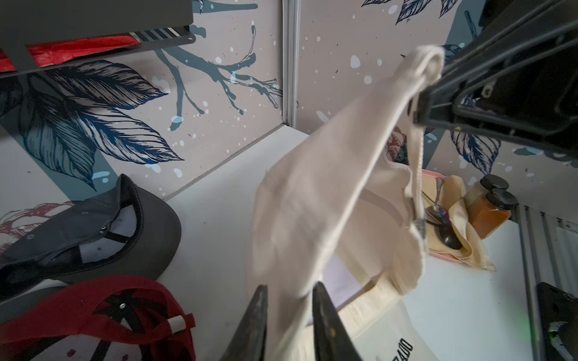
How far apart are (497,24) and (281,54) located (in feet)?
2.378

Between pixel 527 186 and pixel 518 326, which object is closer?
pixel 518 326

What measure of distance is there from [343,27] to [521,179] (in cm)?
58.0

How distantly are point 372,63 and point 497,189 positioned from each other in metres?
0.403

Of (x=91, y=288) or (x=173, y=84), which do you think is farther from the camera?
(x=173, y=84)

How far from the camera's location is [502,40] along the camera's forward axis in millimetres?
86

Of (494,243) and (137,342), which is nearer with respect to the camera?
(137,342)

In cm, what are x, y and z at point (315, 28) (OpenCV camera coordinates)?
(8.4, -41.8, 61.2)

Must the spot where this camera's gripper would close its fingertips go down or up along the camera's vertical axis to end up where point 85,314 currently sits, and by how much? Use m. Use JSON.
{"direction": "down", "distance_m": 0.080}

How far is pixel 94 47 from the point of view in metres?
0.234

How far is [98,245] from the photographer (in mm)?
414

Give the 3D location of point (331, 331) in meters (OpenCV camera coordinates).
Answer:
(0.014, 0.047, 0.066)

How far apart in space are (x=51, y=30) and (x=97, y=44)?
0.124 feet

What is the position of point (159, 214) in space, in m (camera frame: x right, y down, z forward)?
(-0.256, 0.070, 0.404)

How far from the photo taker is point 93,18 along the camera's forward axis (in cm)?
21.5

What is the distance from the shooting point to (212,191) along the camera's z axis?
534mm

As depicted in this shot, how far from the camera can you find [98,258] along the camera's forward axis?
397mm

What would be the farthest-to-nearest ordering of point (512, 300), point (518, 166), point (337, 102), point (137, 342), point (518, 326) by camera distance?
point (337, 102) → point (518, 166) → point (512, 300) → point (518, 326) → point (137, 342)

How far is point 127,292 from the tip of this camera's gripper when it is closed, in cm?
30.0

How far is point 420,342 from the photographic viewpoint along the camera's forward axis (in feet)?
1.029

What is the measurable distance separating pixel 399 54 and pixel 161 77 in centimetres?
57.8

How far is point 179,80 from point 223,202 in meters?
0.294

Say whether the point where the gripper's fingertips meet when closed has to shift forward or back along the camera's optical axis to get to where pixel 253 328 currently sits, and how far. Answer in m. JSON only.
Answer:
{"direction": "back", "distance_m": 0.027}

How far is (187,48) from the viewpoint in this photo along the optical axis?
47.3cm

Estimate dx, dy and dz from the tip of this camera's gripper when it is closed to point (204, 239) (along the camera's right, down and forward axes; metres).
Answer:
(-0.178, 0.075, 0.339)

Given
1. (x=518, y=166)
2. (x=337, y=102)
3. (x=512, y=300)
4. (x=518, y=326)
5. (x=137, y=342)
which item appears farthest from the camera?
(x=337, y=102)

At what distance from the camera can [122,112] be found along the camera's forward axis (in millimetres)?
420
